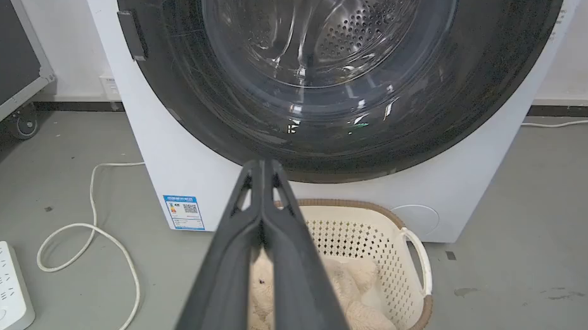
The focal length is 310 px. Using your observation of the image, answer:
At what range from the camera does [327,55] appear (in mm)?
452

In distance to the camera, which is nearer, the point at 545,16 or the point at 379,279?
the point at 545,16

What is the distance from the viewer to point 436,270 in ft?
2.15

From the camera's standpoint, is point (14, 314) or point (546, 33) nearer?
point (546, 33)

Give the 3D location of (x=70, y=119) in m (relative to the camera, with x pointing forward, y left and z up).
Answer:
(1.118, 0.864, 0.176)

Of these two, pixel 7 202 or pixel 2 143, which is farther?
pixel 2 143

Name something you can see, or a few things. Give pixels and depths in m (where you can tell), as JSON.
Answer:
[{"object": "washing machine", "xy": [172, 140], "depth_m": 0.514}, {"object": "cream perforated basket", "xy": [412, 248]}]

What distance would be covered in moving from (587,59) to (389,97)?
0.93 metres

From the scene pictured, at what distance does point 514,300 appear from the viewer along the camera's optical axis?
61.2cm

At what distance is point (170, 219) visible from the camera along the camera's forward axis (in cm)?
65.8

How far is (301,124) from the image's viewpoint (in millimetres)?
468

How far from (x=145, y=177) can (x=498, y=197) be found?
0.94m

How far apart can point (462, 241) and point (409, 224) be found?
176 mm

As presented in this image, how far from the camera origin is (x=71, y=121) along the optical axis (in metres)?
1.10

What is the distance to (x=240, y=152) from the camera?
47.4 cm

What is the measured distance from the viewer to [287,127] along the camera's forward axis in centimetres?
46.5

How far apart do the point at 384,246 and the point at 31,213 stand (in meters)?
0.88

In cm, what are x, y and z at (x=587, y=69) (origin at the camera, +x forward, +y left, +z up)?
(96.4, -90.4, 29.4)
